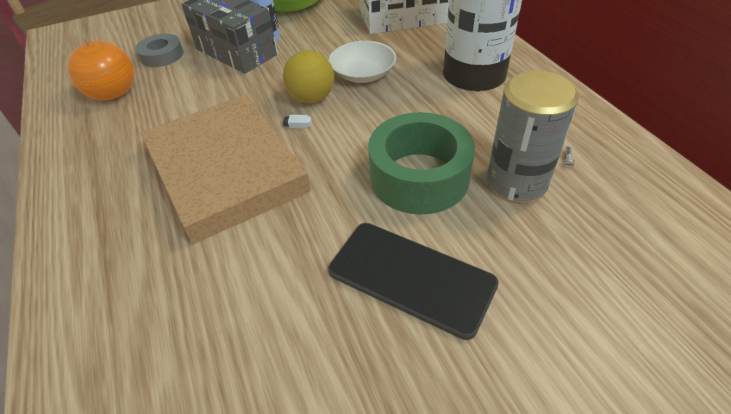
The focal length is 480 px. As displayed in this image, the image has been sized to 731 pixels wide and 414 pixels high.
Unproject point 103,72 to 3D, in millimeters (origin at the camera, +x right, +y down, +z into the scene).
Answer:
(-339, -173, 623)

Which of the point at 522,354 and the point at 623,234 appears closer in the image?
the point at 522,354

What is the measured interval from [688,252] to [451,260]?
0.744 feet

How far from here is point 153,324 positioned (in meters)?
0.433

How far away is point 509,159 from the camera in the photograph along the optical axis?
474mm

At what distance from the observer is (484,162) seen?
1.820ft

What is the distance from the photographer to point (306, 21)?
799mm

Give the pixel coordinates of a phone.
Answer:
[415, 279]

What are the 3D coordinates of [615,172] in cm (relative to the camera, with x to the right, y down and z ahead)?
(27.7, -3.9, 53.5)

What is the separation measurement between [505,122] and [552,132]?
0.140 feet

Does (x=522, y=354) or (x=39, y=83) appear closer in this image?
(x=522, y=354)

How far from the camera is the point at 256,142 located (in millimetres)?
550

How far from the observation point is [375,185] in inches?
20.31

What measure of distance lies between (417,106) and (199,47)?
362 mm

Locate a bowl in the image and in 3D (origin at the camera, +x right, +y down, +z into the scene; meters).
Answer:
(362, 60), at (-0.004, -0.213, 0.703)

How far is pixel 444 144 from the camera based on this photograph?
539mm

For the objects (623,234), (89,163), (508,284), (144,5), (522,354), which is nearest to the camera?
(522,354)

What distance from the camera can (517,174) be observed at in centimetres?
48.0

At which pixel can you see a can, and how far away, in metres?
(530, 134), 0.441 metres

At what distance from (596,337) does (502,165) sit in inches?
7.10
